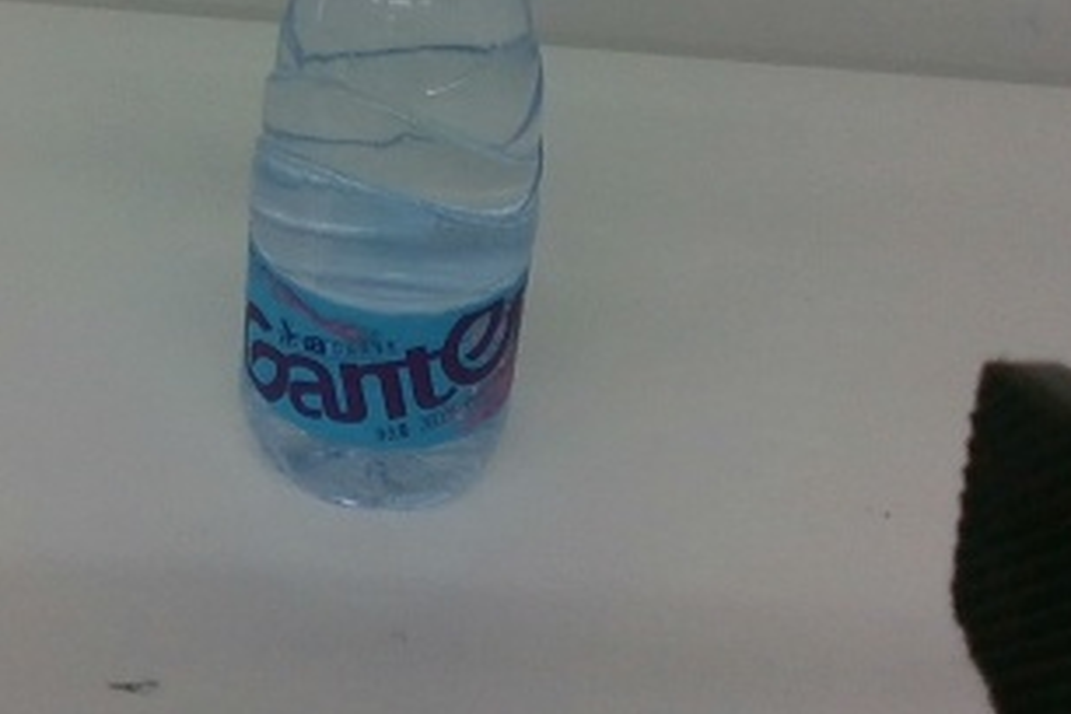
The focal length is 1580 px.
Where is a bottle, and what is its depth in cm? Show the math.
Location: (397, 152)
Opposite edges: (264, 128), (539, 155)
Apparent size = sqrt((539 - 264)^2 + (155 - 128)^2) = 276 px
Physical size ≈ 6.0 cm
Depth = focal length * physical size / apparent size = 1580 * 6.0 / 276 = 34.3 cm
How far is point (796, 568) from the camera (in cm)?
37.9
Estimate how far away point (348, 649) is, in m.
0.35
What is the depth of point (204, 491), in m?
0.38
